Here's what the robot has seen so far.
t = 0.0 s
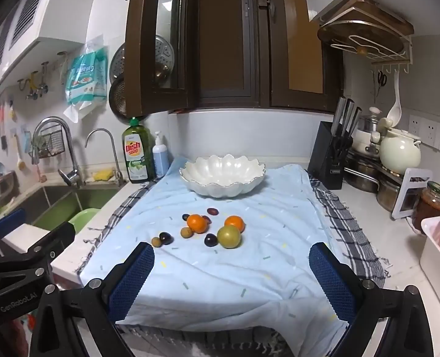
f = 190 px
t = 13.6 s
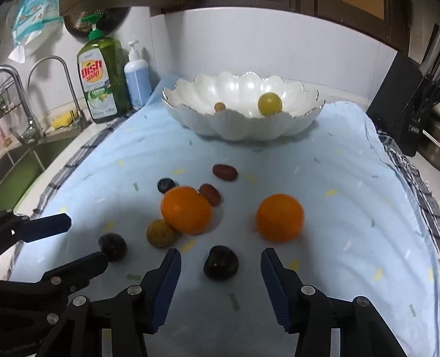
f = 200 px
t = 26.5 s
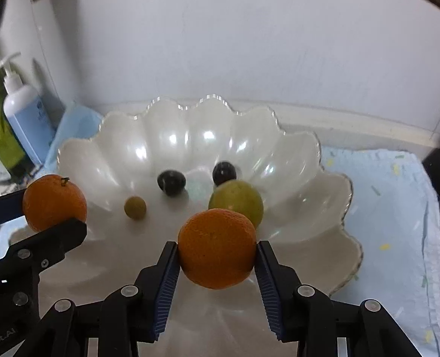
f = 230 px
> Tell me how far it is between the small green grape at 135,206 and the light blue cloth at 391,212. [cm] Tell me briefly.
The distance is about 28.1 cm.
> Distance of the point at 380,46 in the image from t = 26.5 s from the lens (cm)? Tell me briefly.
That's 19.1 cm.
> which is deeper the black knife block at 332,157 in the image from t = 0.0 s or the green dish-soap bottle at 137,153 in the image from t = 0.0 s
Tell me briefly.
That's the green dish-soap bottle.
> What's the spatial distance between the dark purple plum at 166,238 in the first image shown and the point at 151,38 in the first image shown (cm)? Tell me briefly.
I get 53.5 cm.
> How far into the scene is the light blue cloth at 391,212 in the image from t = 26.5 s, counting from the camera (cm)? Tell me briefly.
Roughly 21.5 cm from the viewpoint.
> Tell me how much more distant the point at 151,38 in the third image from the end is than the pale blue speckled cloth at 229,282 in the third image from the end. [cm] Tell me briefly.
By about 11.9 cm.
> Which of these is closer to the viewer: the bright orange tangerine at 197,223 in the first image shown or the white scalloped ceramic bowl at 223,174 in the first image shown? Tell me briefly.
The bright orange tangerine.
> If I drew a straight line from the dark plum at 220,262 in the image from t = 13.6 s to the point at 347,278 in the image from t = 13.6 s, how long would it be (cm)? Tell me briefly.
It's about 11.8 cm.
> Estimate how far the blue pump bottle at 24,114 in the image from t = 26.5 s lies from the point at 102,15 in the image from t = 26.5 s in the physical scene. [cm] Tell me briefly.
approx 16.8 cm
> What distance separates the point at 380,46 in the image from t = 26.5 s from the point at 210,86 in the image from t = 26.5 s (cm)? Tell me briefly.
Close to 21.8 cm.
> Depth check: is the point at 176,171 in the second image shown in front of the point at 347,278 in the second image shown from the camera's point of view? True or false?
False.
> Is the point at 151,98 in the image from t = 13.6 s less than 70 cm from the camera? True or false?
True.
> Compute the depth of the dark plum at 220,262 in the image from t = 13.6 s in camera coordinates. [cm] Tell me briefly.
About 13.9 cm.
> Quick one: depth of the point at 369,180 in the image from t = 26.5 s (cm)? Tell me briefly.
Somewhere near 24.4 cm.
